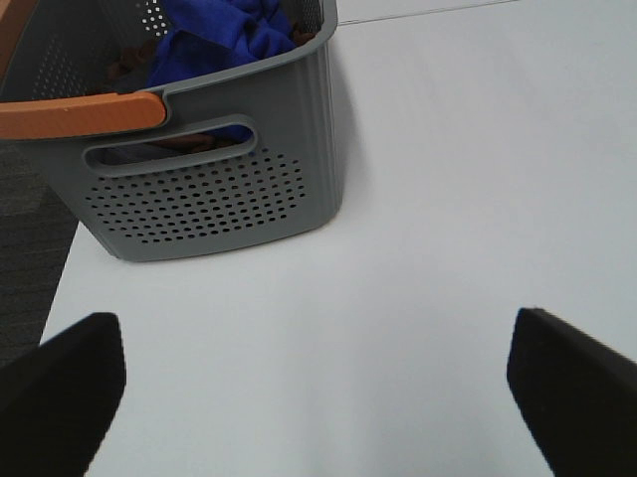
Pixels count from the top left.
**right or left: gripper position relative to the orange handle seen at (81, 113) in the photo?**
right

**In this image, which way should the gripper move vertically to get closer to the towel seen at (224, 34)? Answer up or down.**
up

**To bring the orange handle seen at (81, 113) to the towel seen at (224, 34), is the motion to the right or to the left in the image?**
right

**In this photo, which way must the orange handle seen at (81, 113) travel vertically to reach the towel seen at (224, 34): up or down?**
up

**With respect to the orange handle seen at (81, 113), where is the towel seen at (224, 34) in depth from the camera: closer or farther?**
farther

